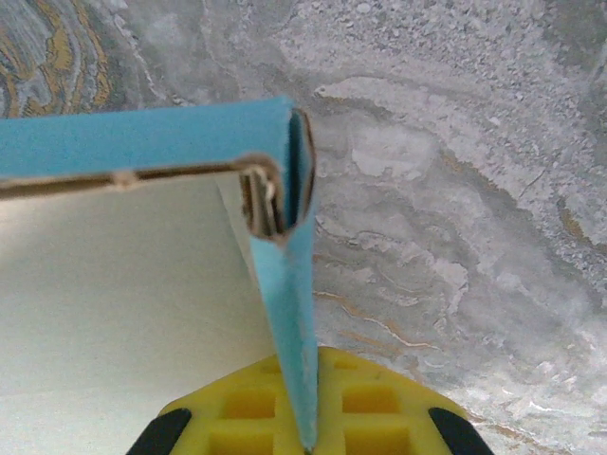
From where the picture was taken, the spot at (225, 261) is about 103 millimeters away.
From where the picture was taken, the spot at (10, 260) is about 98 millimeters away.
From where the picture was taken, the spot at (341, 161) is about 106 millimeters away.
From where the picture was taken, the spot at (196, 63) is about 98 millimeters away.
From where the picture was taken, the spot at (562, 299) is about 121 millimeters away.
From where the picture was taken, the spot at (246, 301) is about 109 millimeters away.
